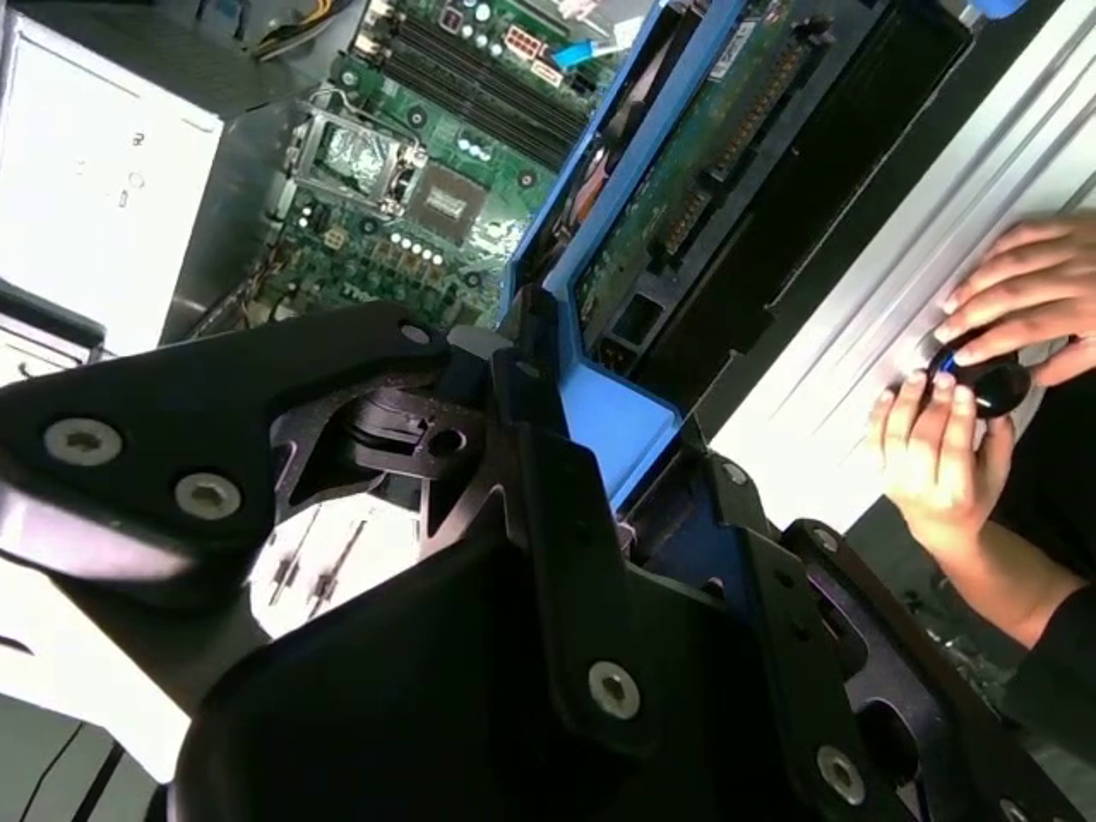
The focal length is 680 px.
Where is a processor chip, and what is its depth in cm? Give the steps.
Location: (447, 201)
Endpoints: (416, 188), (475, 219)
Apparent size = √((475 − 416)² + (219 − 188)²) = 67 px
Physical size ≈ 4.1 cm
Distance from the camera = focal length × physical size / apparent size = 680 × 4.1 / 67 = 41.6 cm
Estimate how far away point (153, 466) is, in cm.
6.7
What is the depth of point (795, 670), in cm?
8.0
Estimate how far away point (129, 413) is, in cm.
7.1
